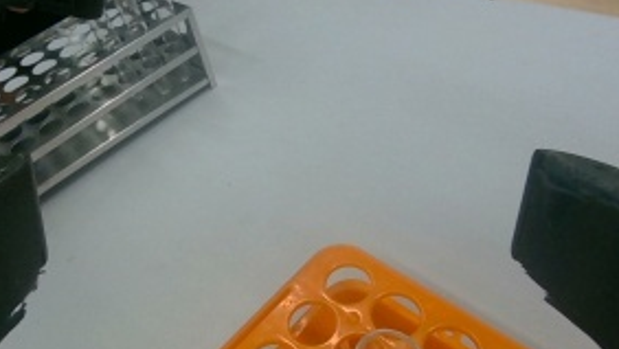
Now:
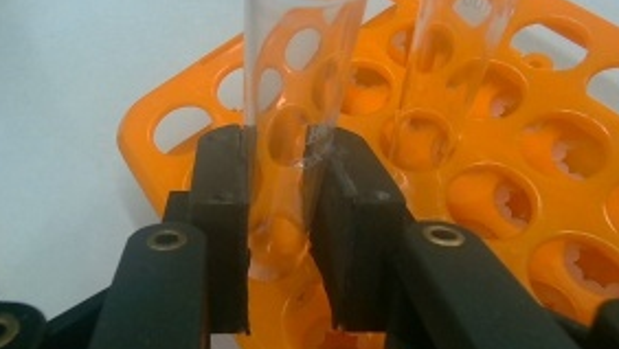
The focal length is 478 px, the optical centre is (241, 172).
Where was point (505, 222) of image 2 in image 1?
out of view
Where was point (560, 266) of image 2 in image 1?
out of view
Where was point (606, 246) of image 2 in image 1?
out of view
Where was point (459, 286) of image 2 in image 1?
on the gripper
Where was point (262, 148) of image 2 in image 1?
out of view
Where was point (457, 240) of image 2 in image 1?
out of view
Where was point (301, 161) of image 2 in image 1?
out of view
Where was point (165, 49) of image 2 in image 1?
[145, 328]
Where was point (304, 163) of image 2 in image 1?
out of view
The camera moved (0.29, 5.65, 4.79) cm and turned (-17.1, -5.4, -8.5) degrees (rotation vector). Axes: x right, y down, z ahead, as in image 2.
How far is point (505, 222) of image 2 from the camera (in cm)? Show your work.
In image 1: out of view, so can't triangulate
Depth ≈ 10.6 cm
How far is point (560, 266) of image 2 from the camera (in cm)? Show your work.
In image 1: out of view, so can't triangulate
Depth ≈ 9.8 cm
